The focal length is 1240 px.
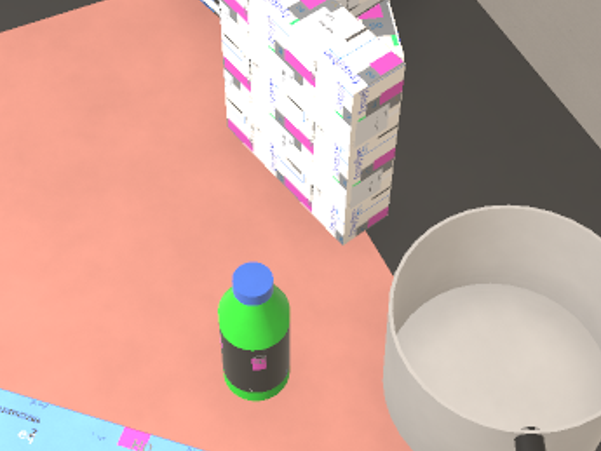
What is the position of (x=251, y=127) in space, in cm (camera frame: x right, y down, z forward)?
(-4.4, -8.8, 112.7)

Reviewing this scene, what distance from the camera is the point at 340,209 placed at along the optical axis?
106.3 cm

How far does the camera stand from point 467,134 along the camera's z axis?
3.856 feet

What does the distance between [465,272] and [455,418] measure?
0.195 m

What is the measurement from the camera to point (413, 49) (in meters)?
1.235

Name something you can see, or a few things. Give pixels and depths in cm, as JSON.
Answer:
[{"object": "box", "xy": [309, 89], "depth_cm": 98.7}, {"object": "bottle", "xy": [255, 333], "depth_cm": 92.9}, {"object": "pot", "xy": [514, 361], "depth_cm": 103.3}]

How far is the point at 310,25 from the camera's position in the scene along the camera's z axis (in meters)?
0.968

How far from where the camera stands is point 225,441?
0.996 m

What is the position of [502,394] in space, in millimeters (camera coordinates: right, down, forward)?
(167, 140, 1016)

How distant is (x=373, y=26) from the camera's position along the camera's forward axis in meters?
1.224

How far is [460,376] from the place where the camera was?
40.35 inches

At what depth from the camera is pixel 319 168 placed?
41.42 inches
